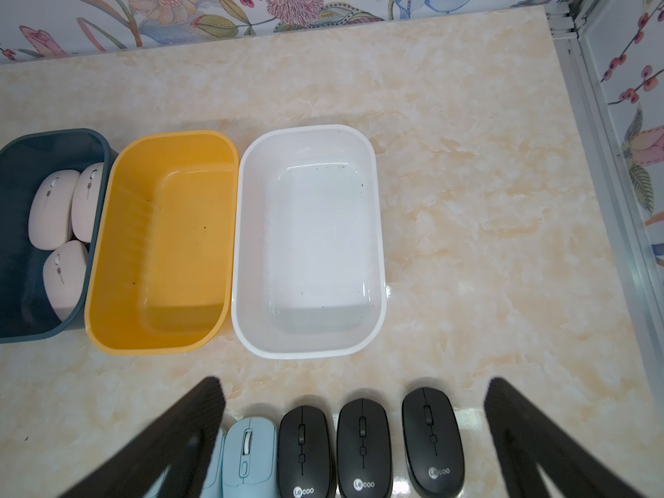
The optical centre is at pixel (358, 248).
<question>Measured from the gripper fingertips, where does the black mice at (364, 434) sit? Use cm and the camera axes x right, y down, z forward, and give x, y, z.</question>
<answer>[1.0, 13.9, 19.5]</answer>
